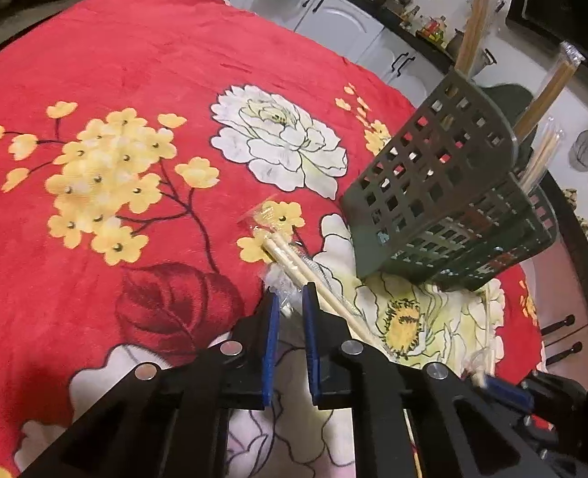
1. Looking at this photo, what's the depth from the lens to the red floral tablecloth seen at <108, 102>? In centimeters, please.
about 12.3 cm
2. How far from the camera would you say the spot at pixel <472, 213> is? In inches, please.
about 4.9 in
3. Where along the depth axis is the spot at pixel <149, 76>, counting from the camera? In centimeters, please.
about 15.1 cm
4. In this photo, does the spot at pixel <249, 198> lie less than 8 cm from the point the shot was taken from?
no
